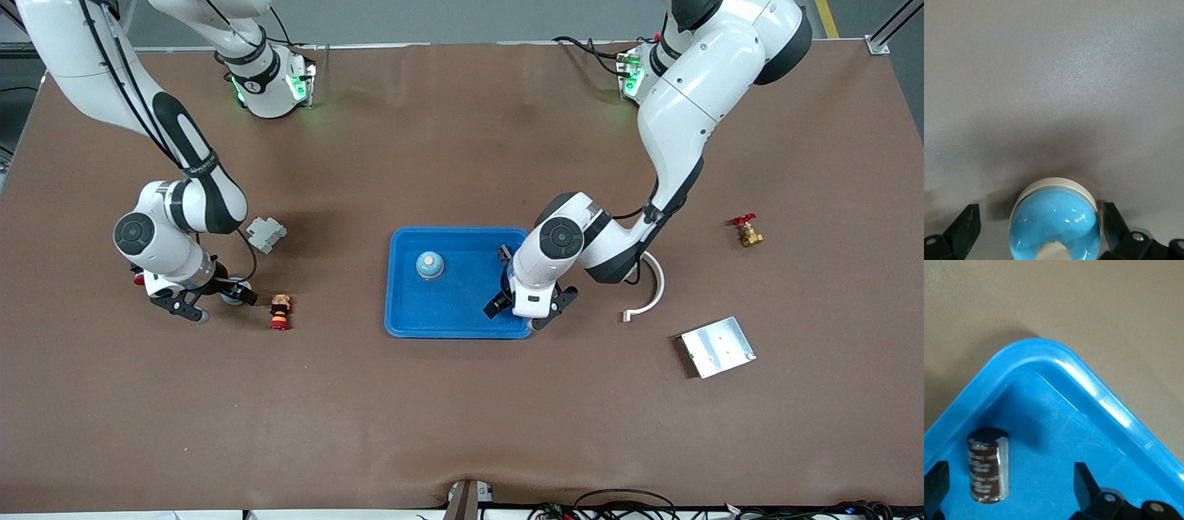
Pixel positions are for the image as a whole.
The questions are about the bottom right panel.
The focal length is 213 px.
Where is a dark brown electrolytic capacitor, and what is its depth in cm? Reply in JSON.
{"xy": [989, 465], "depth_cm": 13.5}
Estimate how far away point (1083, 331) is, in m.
0.157
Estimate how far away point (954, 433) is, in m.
0.131
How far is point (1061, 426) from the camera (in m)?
0.172
